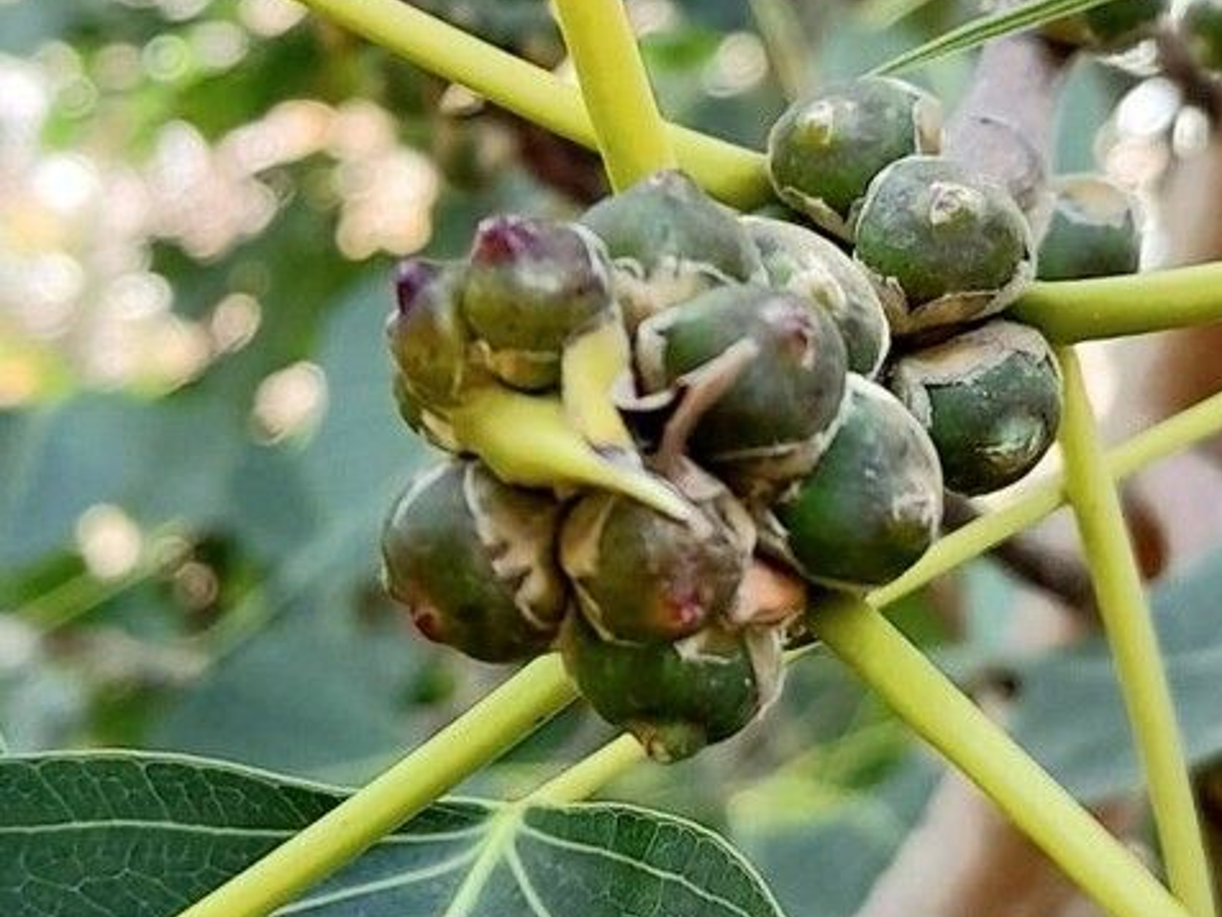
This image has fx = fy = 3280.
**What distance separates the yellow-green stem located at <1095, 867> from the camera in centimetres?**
around 19.0 cm

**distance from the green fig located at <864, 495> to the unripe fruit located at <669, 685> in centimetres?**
around 1.6 cm

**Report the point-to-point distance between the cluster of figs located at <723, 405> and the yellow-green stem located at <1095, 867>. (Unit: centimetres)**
around 3.5 cm

